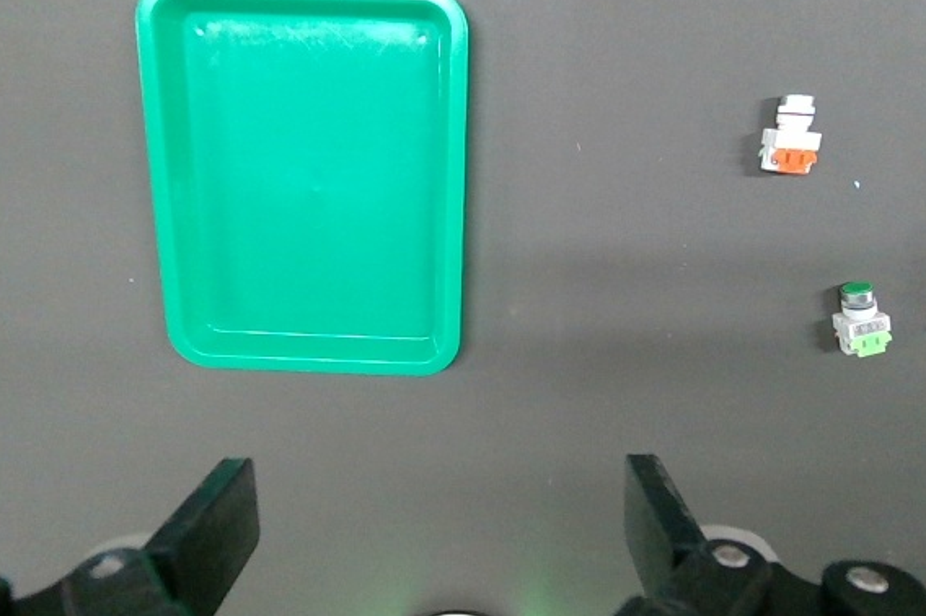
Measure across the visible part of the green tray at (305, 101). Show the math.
True size ≈ 26.1 cm
Edges: (153, 172), (464, 180)
Apparent size = √((464 - 153)² + (180 - 172)²) = 311 px
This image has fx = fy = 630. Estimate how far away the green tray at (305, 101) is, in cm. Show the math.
Depth = focal length × true size / apparent size = 630 × 26.1 / 311 = 52.9 cm
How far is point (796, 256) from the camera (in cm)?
57.1
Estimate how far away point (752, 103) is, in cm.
53.6
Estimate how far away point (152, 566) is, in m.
0.109
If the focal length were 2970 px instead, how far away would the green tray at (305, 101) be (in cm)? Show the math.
Depth = focal length × true size / apparent size = 2970 × 26.1 / 311 = 249.3 cm
